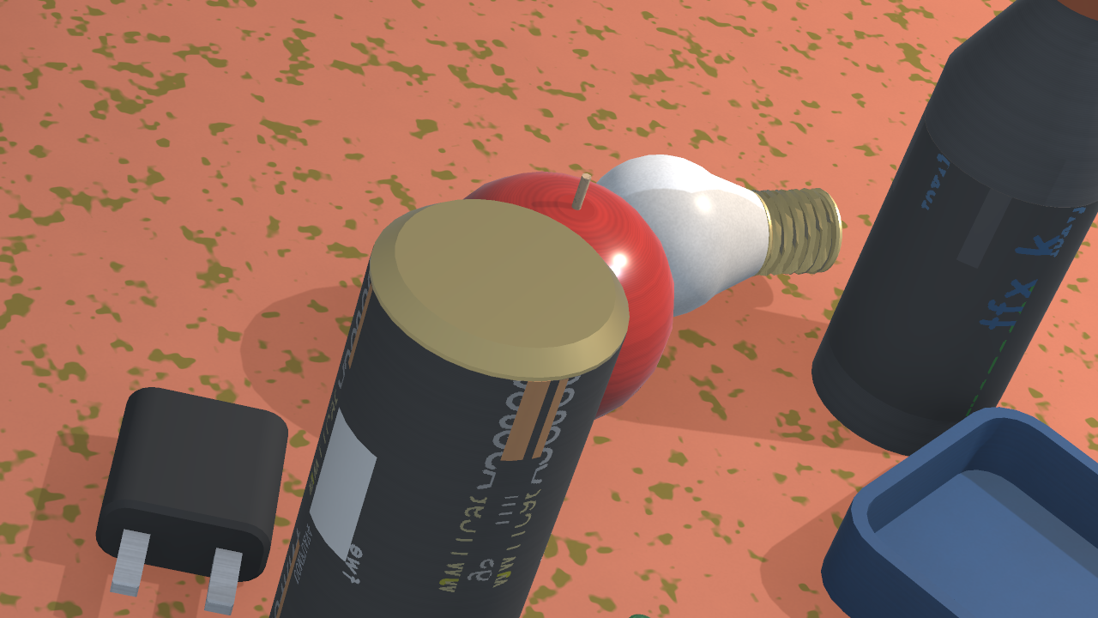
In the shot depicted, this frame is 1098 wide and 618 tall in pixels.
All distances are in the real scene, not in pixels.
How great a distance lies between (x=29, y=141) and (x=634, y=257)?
0.613 ft

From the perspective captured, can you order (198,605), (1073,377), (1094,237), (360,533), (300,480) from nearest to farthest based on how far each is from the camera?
(360,533) → (198,605) → (300,480) → (1073,377) → (1094,237)

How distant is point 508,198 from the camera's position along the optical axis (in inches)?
23.91

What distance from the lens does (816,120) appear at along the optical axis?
0.793m

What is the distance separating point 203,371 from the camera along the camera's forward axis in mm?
617

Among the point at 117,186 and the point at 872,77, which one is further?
the point at 872,77

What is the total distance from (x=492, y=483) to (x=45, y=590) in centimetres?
13.8

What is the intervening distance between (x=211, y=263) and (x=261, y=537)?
0.122 meters

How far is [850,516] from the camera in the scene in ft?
1.990

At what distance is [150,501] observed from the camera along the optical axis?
0.548 meters

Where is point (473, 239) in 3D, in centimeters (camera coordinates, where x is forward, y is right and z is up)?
(46.7, -1.5, 1.4)

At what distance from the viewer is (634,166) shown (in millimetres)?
666

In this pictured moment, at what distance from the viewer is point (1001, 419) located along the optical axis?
654 millimetres

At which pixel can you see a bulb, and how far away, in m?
(726, 226), 0.662 m

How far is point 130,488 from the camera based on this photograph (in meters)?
0.550

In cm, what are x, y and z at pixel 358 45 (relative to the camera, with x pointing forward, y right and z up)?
(75.4, -6.1, 8.5)

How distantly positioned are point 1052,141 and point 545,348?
20.7cm

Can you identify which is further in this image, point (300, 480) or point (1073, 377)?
point (1073, 377)
